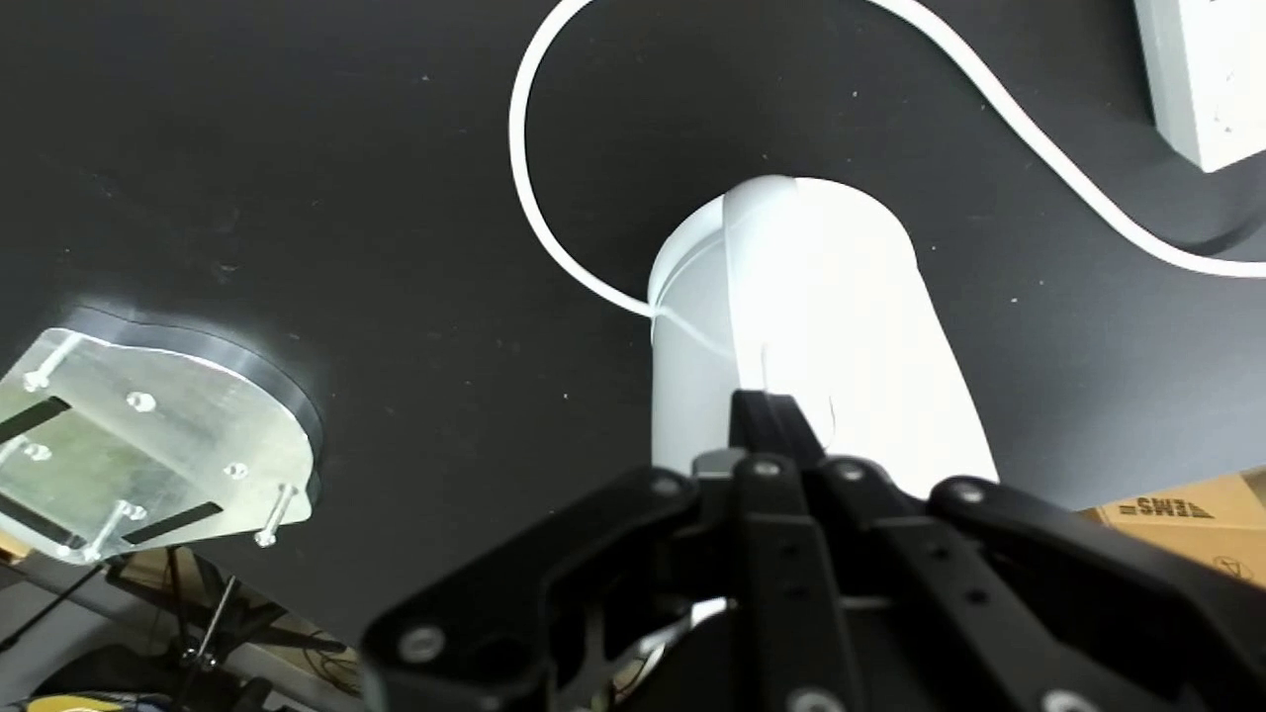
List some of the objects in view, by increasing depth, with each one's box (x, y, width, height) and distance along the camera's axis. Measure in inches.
1. white power strip: [1135, 0, 131, 172]; 10.3 in
2. brown cardboard box: [1085, 474, 181, 113]; 47.0 in

